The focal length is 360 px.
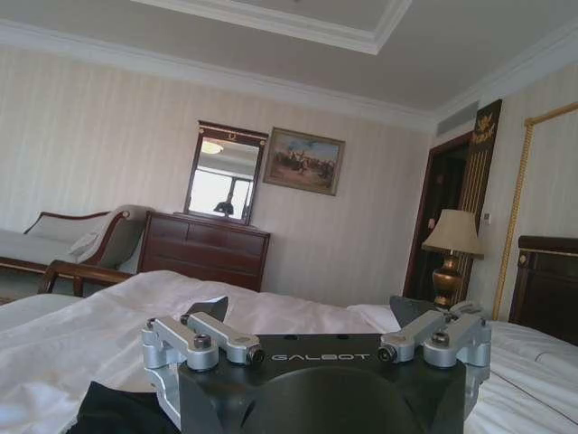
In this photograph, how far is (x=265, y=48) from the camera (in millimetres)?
3030

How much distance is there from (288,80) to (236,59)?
0.562 m

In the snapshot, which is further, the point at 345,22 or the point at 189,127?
the point at 189,127

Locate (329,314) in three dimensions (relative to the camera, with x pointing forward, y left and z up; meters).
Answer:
(1.600, -0.175, -0.418)

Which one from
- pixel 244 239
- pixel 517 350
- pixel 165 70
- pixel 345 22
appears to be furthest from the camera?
pixel 165 70

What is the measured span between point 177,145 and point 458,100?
107.31 inches

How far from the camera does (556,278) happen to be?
1.820 meters

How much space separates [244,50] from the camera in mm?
3134

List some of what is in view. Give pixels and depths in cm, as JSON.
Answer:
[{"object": "shirt", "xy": [114, 408], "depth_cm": 51.8}]

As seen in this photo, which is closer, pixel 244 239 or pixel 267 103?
pixel 244 239

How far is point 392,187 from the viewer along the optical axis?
3.760m

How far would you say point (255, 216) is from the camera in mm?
3655

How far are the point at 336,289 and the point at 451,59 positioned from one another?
7.606 ft

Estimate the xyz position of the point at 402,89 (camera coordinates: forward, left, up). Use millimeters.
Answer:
(3352, -1058, 1237)

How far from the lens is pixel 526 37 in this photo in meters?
2.288

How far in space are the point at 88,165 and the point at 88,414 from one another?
11.782 feet

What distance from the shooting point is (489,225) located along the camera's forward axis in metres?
2.506

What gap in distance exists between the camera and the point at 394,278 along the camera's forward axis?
3758 millimetres
